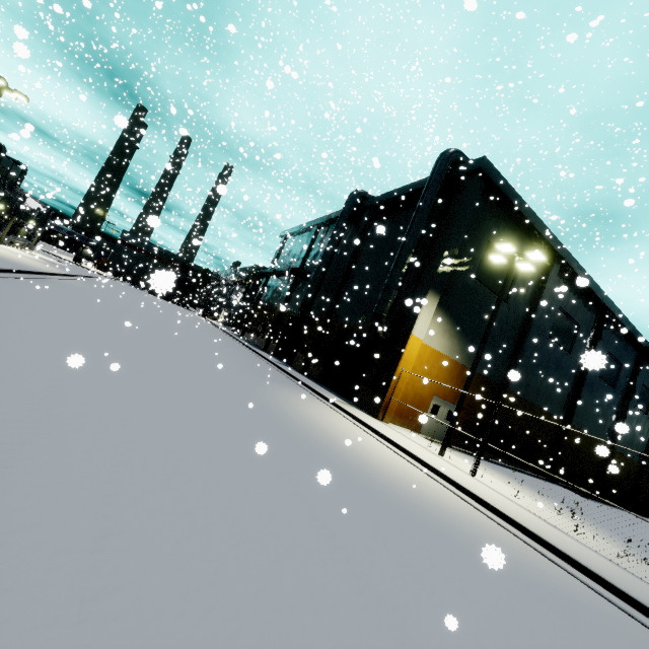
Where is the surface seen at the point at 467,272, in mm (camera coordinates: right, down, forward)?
(8802, -3204, 19906)

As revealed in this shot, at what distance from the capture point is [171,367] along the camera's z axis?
10414mm

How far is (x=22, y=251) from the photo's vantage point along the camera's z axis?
92.6 ft

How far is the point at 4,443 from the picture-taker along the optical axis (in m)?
3.54

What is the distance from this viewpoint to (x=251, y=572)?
10.5 feet

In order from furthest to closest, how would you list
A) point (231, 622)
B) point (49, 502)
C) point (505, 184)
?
point (505, 184) > point (49, 502) > point (231, 622)

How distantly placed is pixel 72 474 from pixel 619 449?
153ft

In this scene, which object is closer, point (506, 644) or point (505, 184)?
point (506, 644)

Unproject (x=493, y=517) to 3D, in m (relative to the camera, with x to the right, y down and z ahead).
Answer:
(4.53, 5.18, 8.70)

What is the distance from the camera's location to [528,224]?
68.7 feet

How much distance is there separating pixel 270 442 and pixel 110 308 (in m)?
15.6

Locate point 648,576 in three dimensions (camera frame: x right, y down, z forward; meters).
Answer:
(8.69, 6.76, 8.70)

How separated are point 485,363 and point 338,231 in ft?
50.7

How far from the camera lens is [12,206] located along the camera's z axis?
1104 inches

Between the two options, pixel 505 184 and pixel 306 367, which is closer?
pixel 505 184

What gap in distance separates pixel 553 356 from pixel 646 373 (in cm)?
1921

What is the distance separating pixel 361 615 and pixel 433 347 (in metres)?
17.2

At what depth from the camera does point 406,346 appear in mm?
17625

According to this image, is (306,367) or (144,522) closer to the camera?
(144,522)

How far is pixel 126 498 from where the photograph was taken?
137 inches

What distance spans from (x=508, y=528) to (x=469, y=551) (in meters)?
3.24

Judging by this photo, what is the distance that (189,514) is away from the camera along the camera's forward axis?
3658 millimetres

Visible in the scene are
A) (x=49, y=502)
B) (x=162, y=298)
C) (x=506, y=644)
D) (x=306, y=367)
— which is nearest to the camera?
(x=49, y=502)
